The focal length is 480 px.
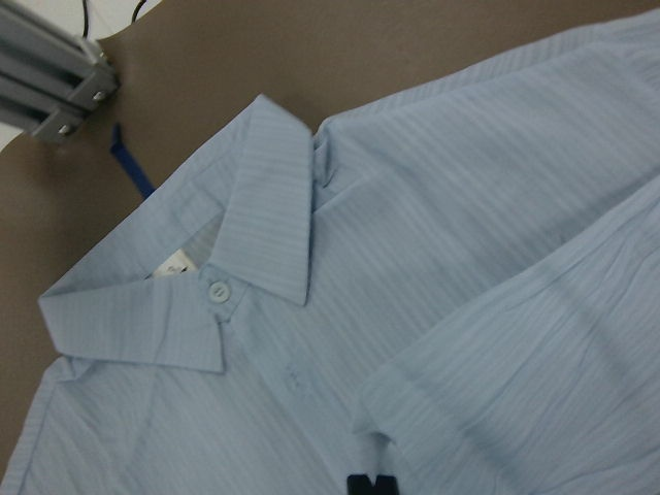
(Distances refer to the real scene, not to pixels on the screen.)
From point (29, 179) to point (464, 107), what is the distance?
0.961 feet

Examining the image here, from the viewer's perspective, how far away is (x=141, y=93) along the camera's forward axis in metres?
0.310

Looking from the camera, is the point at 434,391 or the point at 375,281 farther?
the point at 375,281

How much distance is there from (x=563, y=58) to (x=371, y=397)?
0.634ft

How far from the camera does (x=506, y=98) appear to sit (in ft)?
0.815

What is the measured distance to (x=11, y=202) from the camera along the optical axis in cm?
33.6

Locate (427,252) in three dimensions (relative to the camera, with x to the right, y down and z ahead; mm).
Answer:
(51, 3, 255)

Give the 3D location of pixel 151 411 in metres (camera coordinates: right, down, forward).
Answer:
(-0.111, 0.102, 0.294)

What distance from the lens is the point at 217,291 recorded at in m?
0.285

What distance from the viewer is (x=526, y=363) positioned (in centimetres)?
21.3

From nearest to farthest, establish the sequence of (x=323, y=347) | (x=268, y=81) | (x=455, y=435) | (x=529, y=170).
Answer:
1. (x=455, y=435)
2. (x=529, y=170)
3. (x=323, y=347)
4. (x=268, y=81)

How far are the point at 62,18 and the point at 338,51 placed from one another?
1.149 feet

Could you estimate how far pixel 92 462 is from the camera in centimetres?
30.4

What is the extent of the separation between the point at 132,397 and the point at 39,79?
0.197 meters

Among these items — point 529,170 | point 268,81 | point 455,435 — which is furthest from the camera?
point 268,81

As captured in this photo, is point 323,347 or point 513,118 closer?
point 513,118

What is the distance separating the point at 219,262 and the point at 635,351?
0.726 feet

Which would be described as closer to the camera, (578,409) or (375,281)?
(578,409)

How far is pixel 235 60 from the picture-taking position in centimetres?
29.4

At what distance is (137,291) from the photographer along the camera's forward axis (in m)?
0.297

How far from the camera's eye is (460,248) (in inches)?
9.86

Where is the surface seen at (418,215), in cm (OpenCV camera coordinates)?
(4.7, -1.7, 25.7)

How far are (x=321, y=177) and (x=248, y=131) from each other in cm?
5.4
